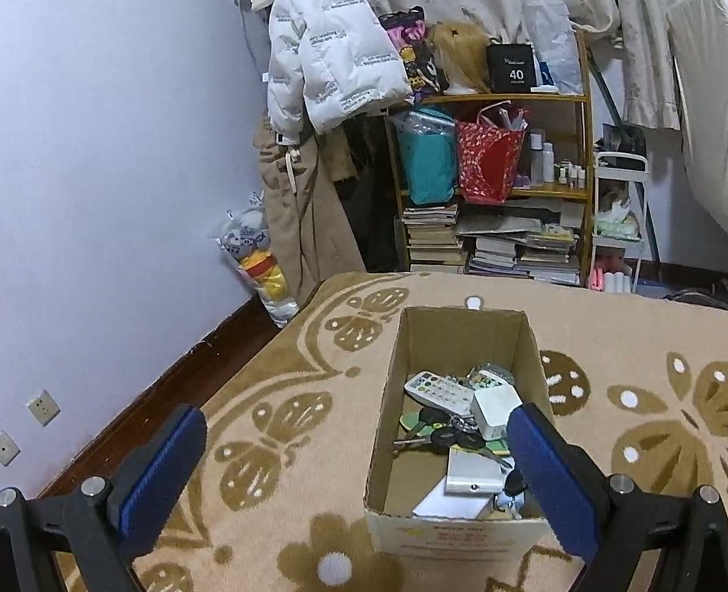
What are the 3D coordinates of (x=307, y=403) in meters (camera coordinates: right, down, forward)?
(-0.076, 0.144, 0.471)

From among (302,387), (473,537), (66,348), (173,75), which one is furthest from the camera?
(173,75)

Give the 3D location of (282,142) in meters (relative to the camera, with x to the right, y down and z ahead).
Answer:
(-0.261, -0.495, 1.085)

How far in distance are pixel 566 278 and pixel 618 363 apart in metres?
0.86

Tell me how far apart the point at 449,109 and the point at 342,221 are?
536mm

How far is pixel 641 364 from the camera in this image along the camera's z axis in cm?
39.7

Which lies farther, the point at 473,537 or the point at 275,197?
the point at 275,197

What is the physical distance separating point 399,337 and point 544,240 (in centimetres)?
99.6

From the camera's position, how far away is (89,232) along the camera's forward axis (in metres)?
0.85

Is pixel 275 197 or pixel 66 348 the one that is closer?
pixel 66 348

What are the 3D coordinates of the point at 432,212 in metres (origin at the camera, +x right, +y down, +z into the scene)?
(0.234, -0.286, 1.214)

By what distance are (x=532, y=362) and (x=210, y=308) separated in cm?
121.2

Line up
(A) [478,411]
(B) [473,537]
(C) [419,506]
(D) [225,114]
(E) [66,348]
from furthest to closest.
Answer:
(D) [225,114] > (E) [66,348] > (A) [478,411] > (C) [419,506] > (B) [473,537]

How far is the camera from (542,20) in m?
0.77

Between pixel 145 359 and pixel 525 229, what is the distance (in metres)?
1.38

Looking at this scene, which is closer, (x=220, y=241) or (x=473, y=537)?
(x=473, y=537)

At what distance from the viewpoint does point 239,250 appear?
1226 mm

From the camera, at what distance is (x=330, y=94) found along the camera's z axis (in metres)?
0.82

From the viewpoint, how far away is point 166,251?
1097mm

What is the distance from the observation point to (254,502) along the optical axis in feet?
1.12

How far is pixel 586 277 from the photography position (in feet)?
3.67

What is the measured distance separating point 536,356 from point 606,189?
1.11m

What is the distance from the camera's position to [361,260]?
4.342 ft
